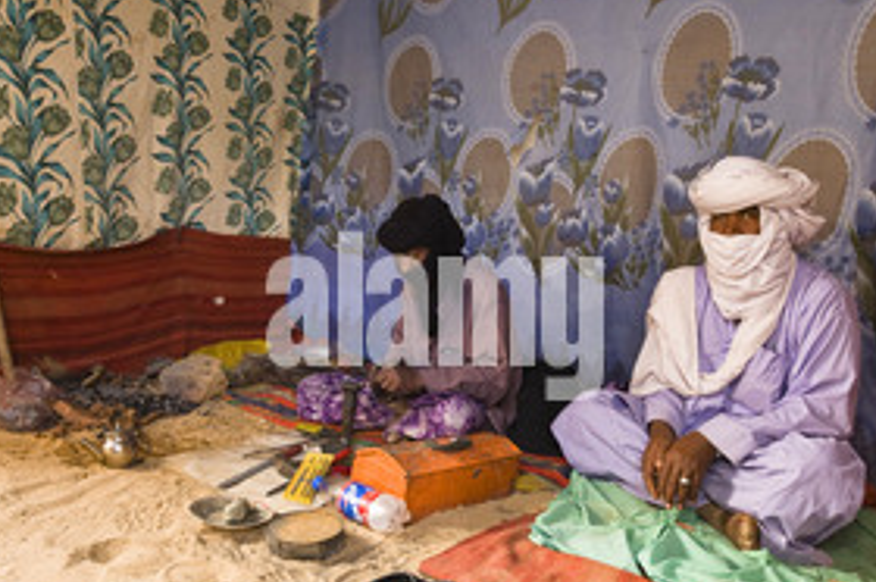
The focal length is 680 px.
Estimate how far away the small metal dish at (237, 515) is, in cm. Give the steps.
Opposite edges: (189, 508), (274, 516)
Actual span ≈ 30.8 cm
Apparent span = √((274 − 189)² + (516 − 508)²) = 85 px
Depth = focal length × actual span ÷ apparent span = 680 × 30.8 ÷ 85 = 246.4 cm
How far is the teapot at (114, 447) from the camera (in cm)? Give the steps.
Opposite edges: (78, 447), (142, 447)
Actual span ≈ 28.3 cm
Apparent span = 142 − 78 = 64 px
Depth = focal length × actual span ÷ apparent span = 680 × 28.3 ÷ 64 = 300.7 cm
